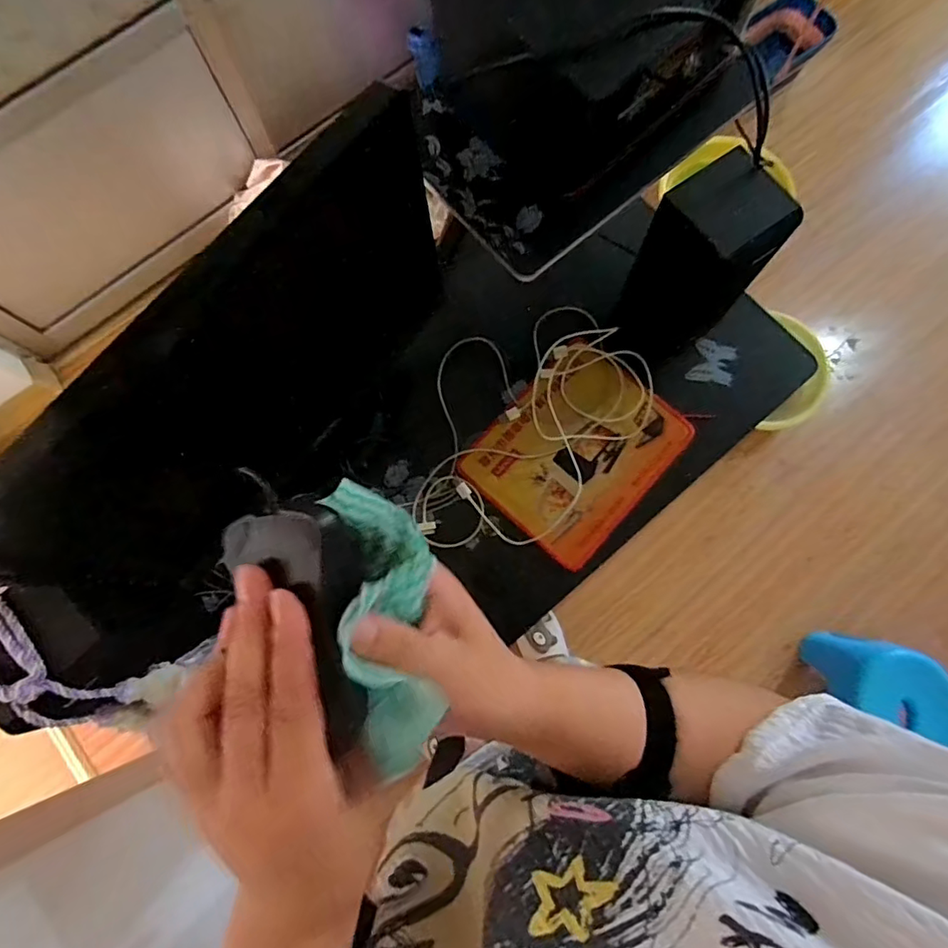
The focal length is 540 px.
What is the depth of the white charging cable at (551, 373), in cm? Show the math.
Endpoints: (436, 395), (655, 395)
Physical size ~ 28.4 cm
Size in the image = 655 - 436 = 219 px
Depth = focal length * physical size / size in the image = 540 * 28.4 / 219 = 70.0 cm
